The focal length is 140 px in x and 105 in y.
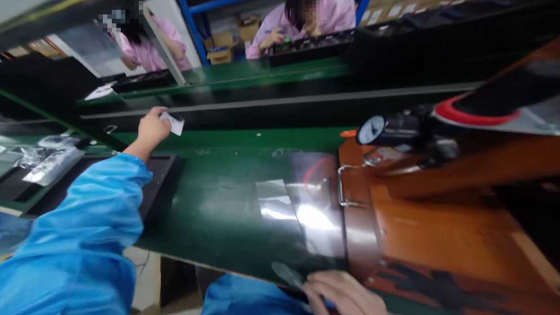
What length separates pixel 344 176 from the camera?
1.248 ft

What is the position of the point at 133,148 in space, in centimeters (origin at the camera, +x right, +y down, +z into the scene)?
(-28.8, -2.5, 21.3)

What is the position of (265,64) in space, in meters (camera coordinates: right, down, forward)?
(-0.101, -0.790, 0.964)

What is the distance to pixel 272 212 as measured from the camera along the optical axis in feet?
1.094

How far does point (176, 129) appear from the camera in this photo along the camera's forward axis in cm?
34.2

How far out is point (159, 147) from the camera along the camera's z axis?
435 millimetres

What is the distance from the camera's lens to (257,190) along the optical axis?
1.199 ft

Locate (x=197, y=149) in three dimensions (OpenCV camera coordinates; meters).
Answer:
(-0.282, -0.040, 0.448)

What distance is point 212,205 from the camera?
32.5cm

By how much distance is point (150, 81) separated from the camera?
2.392ft

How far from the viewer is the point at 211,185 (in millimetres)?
355

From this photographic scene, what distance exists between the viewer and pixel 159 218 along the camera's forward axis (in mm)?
276
